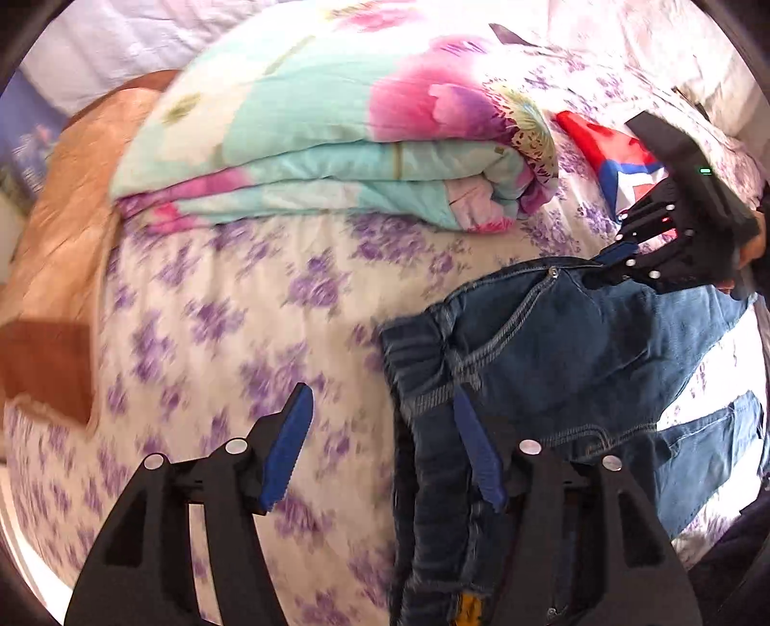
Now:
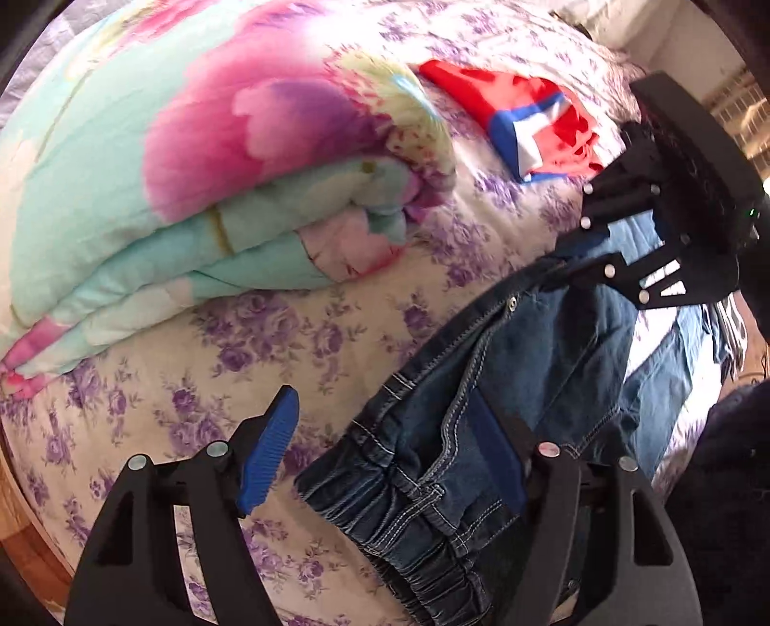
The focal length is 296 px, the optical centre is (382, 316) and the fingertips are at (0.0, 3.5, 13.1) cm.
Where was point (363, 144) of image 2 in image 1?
[498, 134]
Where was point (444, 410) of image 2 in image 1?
[497, 328]
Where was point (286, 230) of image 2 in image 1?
[439, 177]
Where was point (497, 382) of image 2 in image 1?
[546, 331]
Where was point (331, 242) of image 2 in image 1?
[465, 197]
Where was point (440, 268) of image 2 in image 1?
[535, 249]
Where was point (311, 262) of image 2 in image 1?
[449, 206]
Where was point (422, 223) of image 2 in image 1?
[530, 216]
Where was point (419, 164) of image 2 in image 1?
[531, 160]
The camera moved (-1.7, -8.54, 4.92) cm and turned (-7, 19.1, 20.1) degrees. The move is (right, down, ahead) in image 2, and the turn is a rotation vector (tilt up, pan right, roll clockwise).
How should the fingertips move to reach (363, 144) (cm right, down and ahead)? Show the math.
Match in image 1: (498, 134)
Lens distortion: too large to triangulate
Estimated depth ≈ 11.2 cm
Right of the camera ≈ -0.8 cm
Down from the camera ≈ -7.4 cm
From the fingertips = (right, down, depth) - fingertips = (-0.8, -7.4, 11.2) - (0.0, 3.5, 13.1) = (-0.8, -10.9, -1.9) cm
Would closing now pinch that exact spot? no
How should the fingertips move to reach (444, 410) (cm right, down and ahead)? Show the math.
Match in image 1: (497, 328)
Lens distortion: small
Without the rotation = (497, 328) rotated by (7, -19.1, -20.1) degrees = (386, 271)
Shift in y = 271 - 410 = -139 px
Pixels from centre = 271 - 316 = -45 px
Depth = (focal length · move down - pixels from centre · move ahead) / shift = (296 · (-8.54) - (-45) · 4.92) / (-139) = (-2527.84 - (-221.4)) / (-139) = -2306.44 / (-139) = 16.6 cm
Right of the camera ≈ 3.7 cm
Down from the camera ≈ 5.6 cm
From the fingertips = (right, down, depth) - fingertips = (3.7, 5.6, 16.6) - (0.0, 3.5, 13.1) = (3.7, 2.1, 3.5) cm
Would closing now pinch that exact spot? no
